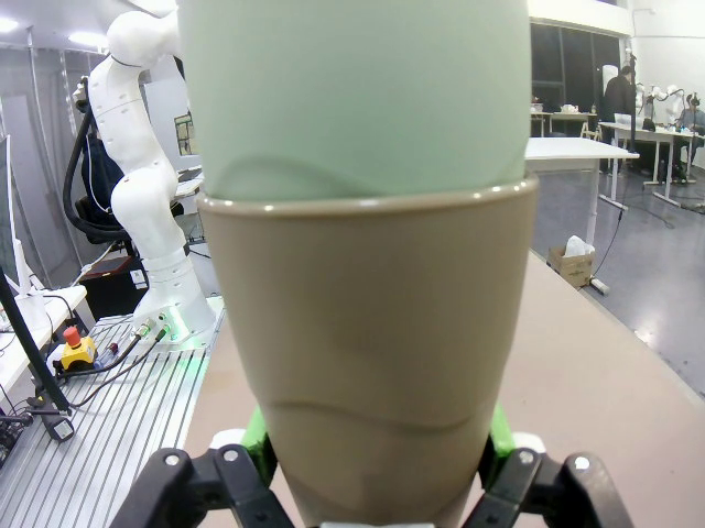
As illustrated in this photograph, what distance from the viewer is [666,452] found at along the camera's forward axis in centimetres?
28.7

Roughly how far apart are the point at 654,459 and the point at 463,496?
0.350 meters

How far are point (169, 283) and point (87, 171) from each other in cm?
239.4

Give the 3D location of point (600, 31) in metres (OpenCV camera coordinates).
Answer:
(4.241, -4.207, 4.848)

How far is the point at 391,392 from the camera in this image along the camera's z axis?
0.077 meters

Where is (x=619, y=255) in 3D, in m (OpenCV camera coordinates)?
(2.066, -0.161, 2.570)

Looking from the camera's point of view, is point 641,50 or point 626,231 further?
point 641,50

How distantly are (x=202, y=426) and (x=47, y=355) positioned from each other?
0.722 metres

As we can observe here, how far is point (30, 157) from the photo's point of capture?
300.3 cm

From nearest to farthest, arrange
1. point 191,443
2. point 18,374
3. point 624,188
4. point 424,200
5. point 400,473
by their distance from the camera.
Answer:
1. point 424,200
2. point 400,473
3. point 191,443
4. point 18,374
5. point 624,188

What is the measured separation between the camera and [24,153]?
2893 mm

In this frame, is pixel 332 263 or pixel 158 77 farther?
pixel 158 77

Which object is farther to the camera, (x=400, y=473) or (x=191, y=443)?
(x=191, y=443)

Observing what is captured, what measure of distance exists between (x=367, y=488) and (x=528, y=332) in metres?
0.493

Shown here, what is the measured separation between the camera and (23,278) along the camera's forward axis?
68.7 centimetres

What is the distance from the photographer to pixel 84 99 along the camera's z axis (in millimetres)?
1891

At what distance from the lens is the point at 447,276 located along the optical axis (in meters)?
0.066

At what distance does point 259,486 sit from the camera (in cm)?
8.4

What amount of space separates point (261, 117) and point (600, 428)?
0.443 metres

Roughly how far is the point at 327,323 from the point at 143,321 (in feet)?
2.963

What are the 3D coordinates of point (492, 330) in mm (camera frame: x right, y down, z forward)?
(29, 11, 77)

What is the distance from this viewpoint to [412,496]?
3.67 inches

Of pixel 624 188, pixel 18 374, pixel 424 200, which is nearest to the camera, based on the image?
pixel 424 200
